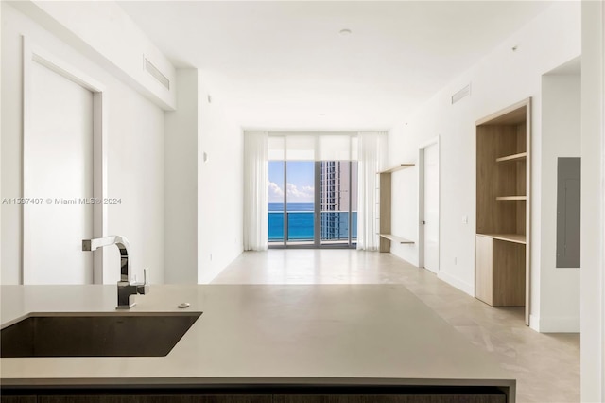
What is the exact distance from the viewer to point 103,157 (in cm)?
334

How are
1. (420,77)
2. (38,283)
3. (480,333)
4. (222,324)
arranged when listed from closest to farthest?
(222,324) → (38,283) → (480,333) → (420,77)

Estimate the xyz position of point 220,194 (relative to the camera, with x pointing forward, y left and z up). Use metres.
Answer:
(6.58, 1.49, 0.13)

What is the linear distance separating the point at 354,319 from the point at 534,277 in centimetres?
316

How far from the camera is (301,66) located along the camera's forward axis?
486cm

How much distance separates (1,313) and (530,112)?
14.0 feet

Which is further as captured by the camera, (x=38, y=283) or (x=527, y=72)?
(x=527, y=72)

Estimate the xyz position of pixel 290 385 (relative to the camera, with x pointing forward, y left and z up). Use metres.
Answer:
(0.85, 0.03, -0.43)

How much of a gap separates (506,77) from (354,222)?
736 cm

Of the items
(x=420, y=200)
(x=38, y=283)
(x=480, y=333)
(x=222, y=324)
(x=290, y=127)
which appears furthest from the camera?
(x=290, y=127)

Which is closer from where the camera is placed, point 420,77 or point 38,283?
point 38,283

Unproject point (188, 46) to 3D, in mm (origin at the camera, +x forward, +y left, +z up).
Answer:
(4238, 1337, 1814)

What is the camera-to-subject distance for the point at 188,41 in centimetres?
409

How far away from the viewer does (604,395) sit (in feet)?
4.47

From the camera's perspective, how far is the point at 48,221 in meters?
2.69

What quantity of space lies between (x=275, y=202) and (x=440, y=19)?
7065 mm

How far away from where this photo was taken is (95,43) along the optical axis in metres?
2.96

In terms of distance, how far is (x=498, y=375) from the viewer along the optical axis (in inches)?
33.5

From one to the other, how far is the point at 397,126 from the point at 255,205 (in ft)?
12.9

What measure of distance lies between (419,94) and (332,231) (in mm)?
6041

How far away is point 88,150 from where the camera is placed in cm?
326

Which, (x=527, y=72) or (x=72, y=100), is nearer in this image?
(x=72, y=100)

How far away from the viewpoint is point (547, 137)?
3.45m
